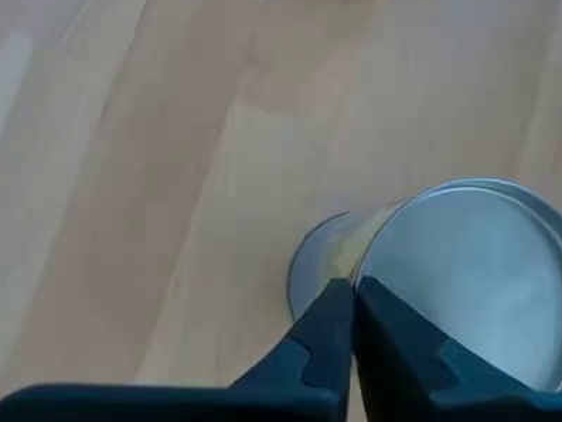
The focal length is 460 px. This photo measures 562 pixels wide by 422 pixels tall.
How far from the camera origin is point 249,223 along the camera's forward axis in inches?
7.79

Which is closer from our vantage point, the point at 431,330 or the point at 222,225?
the point at 431,330

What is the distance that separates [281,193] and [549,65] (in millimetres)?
154

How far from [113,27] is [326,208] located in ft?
0.39

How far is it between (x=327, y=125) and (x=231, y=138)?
1.71 inches

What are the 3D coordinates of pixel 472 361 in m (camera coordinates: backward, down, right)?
(-0.064, 0.022, 0.028)

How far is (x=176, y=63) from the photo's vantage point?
0.20 m

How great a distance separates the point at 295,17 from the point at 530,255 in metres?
0.15

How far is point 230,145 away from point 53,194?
73mm

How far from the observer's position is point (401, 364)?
6.7 cm

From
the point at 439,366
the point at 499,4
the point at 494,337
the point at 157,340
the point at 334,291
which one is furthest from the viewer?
the point at 499,4

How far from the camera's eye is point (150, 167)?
19.4 cm

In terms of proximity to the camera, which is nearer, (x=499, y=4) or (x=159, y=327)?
(x=159, y=327)

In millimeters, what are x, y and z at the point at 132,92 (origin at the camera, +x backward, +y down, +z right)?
(-196, -49, -62)

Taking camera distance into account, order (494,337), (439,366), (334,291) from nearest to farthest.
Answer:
(439,366) → (334,291) → (494,337)

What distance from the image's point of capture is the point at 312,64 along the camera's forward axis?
208 mm

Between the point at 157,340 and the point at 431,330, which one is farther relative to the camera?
the point at 157,340

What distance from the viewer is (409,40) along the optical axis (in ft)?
0.71

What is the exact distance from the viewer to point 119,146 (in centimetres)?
19.3

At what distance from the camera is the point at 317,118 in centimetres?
20.6

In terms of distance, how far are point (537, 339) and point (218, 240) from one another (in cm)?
12.4

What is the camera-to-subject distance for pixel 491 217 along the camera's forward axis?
0.12 metres

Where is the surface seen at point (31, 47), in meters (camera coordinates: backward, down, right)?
(-0.191, -0.066, -0.101)
